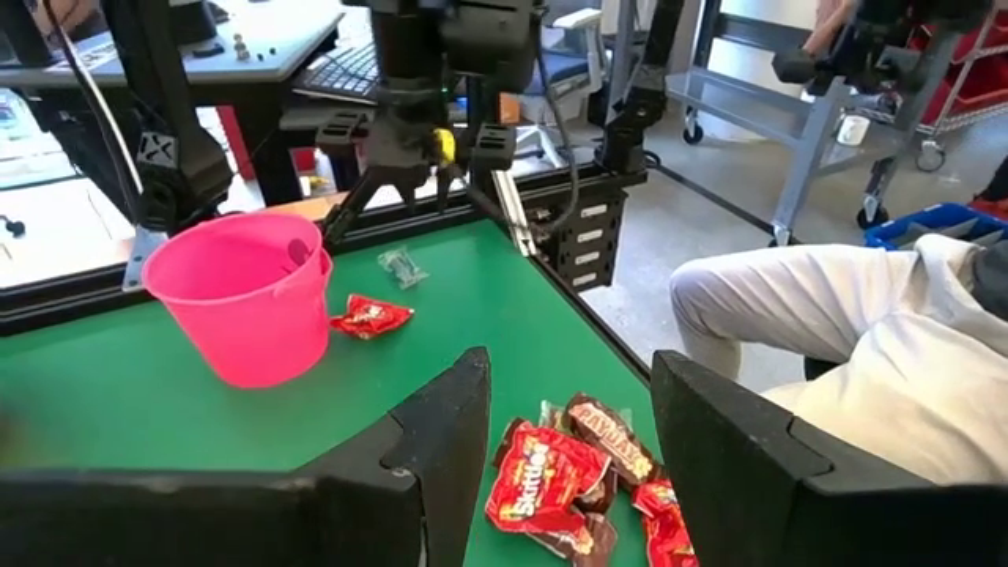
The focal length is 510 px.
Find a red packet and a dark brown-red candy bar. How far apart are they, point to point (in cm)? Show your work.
Red packet: at (372, 317), depth ≈ 52.9 cm
Dark brown-red candy bar: at (596, 424), depth ≈ 40.3 cm
Offset in the image plane ≈ 22.4 cm
Depth offset = 52.9 - 40.3 = 12.6 cm
Straight-line distance = √(offset in the image plane² + depth offset²) = √(22.4² + 12.6²) = 25.7 cm
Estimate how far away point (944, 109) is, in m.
2.459
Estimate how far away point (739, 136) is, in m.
3.049
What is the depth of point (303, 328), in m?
0.459
